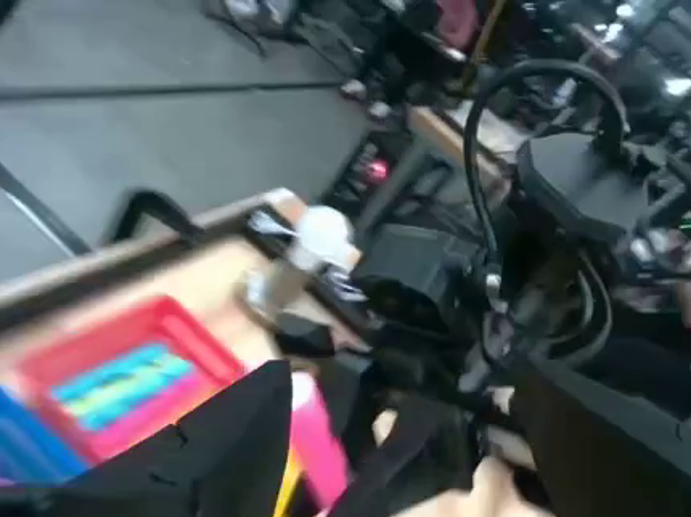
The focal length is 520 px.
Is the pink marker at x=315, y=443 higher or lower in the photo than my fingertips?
lower
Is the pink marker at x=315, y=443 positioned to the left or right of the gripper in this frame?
left
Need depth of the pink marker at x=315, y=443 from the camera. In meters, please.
0.220
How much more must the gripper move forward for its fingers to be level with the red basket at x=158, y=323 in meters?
0.354
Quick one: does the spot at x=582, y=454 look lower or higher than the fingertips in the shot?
lower
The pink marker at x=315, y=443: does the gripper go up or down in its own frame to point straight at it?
down
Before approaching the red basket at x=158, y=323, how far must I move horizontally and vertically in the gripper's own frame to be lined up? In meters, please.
0.205 left; 0.138 down
